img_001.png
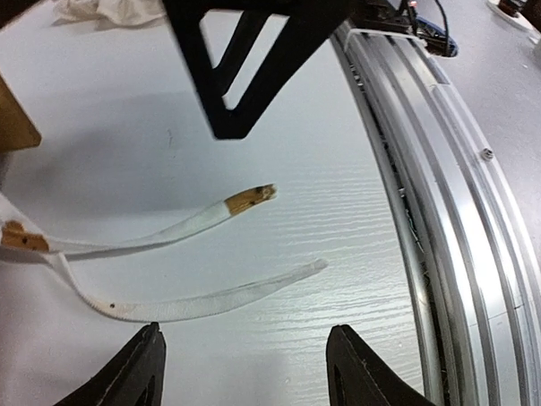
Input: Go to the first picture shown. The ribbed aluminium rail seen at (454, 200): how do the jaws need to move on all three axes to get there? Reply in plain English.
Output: Looks like 6 in to the right, 0 in up and 4 in forward.
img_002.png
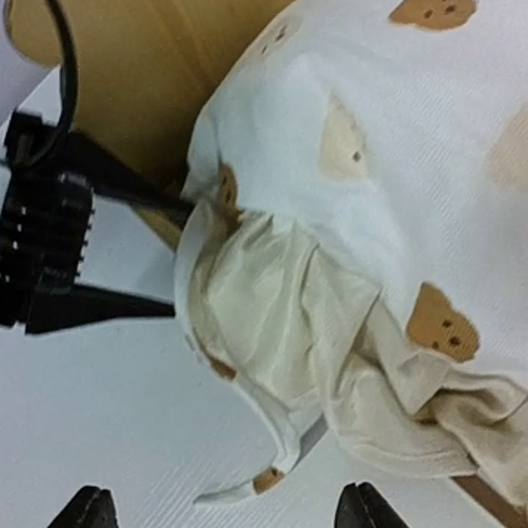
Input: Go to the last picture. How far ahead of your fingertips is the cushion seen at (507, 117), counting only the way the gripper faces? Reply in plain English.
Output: Roughly 4 in ahead of the tips.
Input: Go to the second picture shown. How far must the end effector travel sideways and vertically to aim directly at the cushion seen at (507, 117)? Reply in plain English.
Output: Shift 4 in to the right and 2 in up.
